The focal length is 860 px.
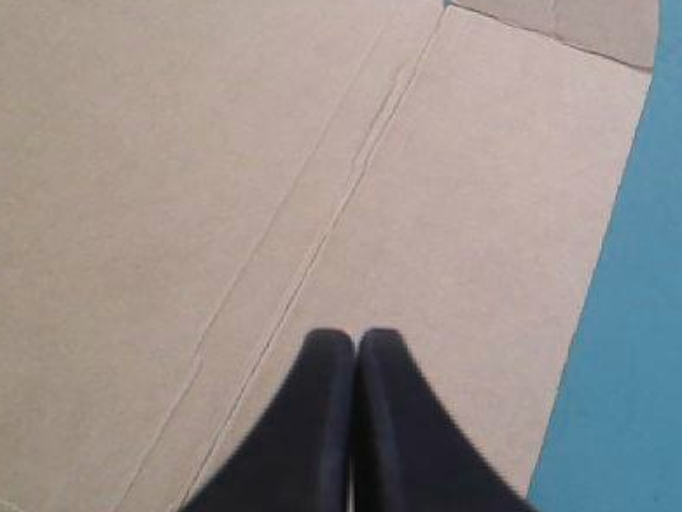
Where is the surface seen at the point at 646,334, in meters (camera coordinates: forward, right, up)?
(0.321, 0.111, -0.028)

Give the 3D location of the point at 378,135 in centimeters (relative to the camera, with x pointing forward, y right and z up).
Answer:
(35.7, 1.6, 5.0)

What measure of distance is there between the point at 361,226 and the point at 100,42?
14.4 centimetres

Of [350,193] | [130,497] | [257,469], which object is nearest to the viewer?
[257,469]

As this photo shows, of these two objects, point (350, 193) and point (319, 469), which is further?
point (350, 193)

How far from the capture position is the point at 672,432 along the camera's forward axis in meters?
0.304

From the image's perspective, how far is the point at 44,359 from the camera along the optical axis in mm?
297

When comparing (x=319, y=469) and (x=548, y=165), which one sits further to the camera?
(x=548, y=165)

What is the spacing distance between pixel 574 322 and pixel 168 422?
0.485ft

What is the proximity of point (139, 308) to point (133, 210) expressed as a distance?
0.136 feet

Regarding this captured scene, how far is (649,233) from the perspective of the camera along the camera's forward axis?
13.55 inches

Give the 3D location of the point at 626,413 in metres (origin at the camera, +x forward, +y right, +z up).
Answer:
(0.305, 0.098, -0.053)

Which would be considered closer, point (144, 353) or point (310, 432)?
point (310, 432)

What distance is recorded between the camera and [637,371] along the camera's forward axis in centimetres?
31.4

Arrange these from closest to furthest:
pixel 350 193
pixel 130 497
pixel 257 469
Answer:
1. pixel 257 469
2. pixel 130 497
3. pixel 350 193

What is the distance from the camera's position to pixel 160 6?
0.384 metres

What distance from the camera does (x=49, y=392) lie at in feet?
0.958

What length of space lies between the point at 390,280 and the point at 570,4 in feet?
0.593

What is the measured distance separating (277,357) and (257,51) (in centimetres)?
14.4

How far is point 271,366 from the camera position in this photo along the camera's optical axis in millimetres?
303

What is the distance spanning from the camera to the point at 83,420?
288mm

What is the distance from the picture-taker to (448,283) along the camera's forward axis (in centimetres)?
32.5
